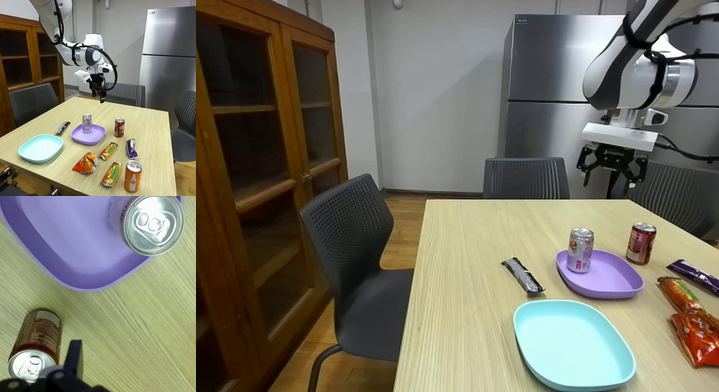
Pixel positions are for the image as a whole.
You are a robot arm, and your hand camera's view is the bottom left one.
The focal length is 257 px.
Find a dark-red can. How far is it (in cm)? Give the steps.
Pixel: (40, 334)
Edges: (17, 338), (60, 355)
Size in pixels = √((60 - 17)² + (355 - 338)²) = 46 px
Real size ≈ 5.6 cm
Depth = focal length × real size / size in pixels = 257 × 5.6 / 46 = 31.3 cm
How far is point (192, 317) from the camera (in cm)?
39.9
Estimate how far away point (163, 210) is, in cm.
21.9
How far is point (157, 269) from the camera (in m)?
0.36
